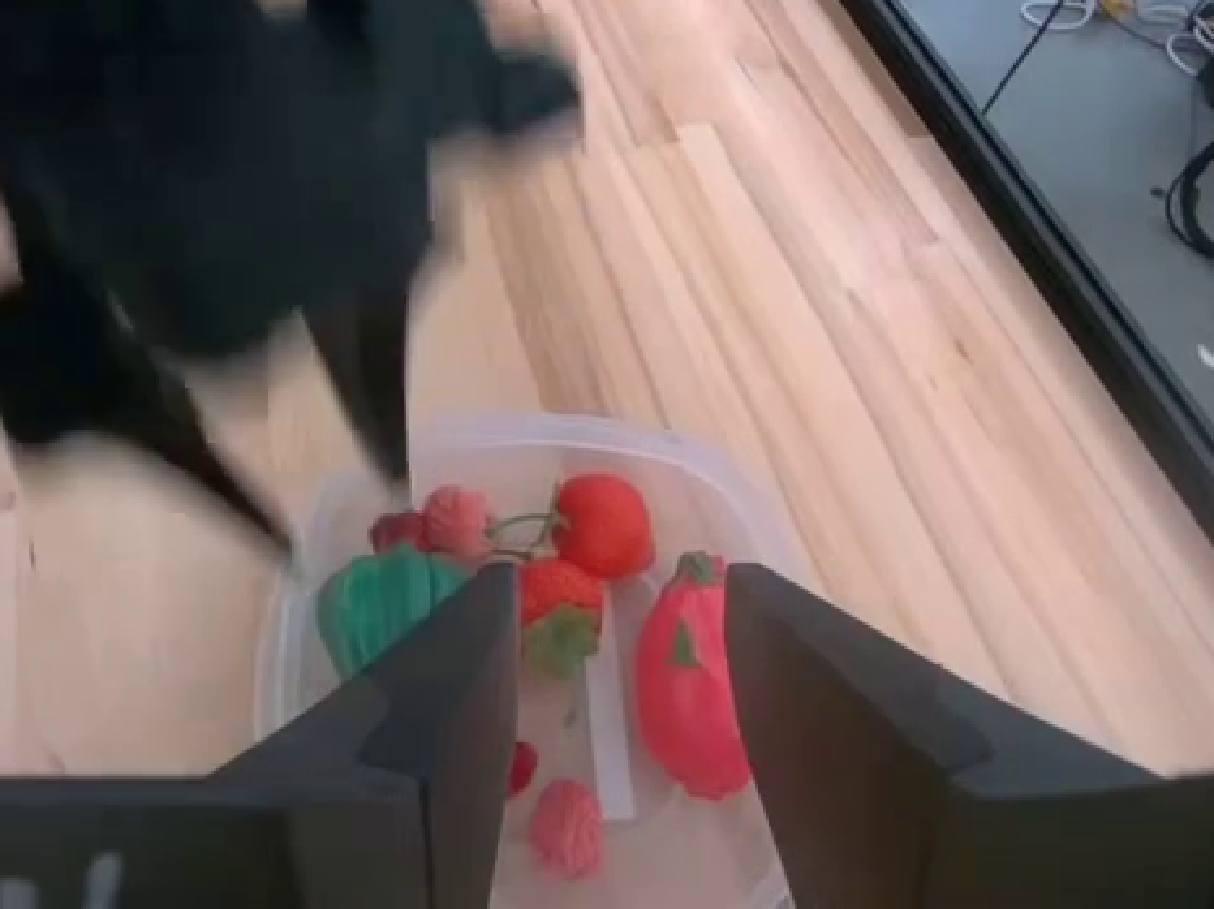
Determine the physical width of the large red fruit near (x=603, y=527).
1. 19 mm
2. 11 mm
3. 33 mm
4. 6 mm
3.
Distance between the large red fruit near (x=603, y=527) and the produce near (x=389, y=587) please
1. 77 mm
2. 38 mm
1.
